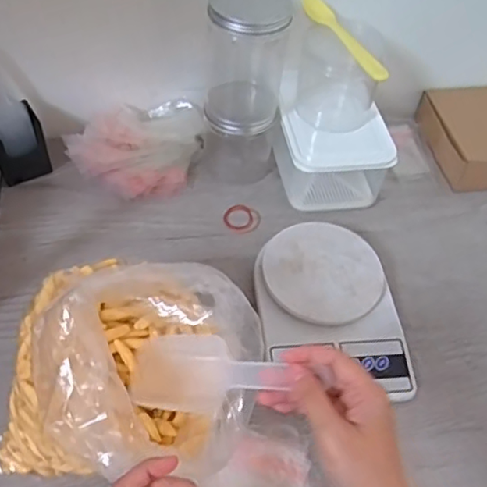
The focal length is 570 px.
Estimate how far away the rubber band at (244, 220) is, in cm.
72.2
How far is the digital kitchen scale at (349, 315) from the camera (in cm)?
61.5
